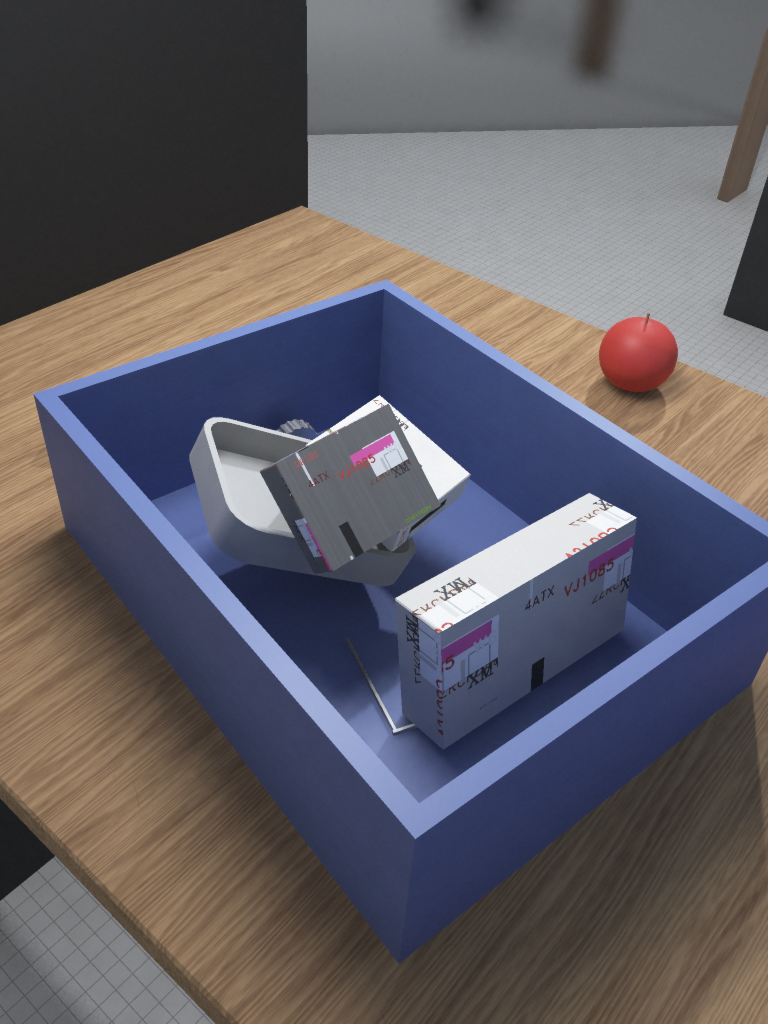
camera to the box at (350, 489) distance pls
0.544 metres.
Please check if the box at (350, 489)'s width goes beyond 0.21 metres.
No.
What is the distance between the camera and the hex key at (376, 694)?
0.582 metres.
